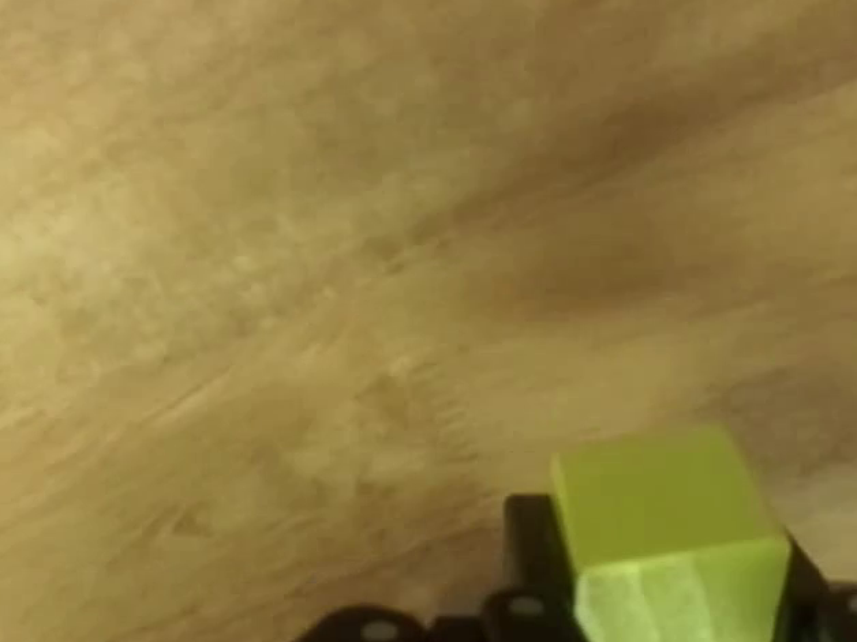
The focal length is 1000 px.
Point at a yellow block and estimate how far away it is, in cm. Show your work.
Pixel: (683, 624)
Endpoints: (574, 588), (791, 553)
Size in pixels = √((791 - 574)² + (588 - 553)²) = 220 px
Real size ≈ 3.1 cm
Distance from the camera = focal length × real size / size in pixels = 1000 × 3.1 / 220 = 14.1 cm
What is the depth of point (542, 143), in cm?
18.4
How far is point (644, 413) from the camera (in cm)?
20.8
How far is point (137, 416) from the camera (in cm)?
21.2
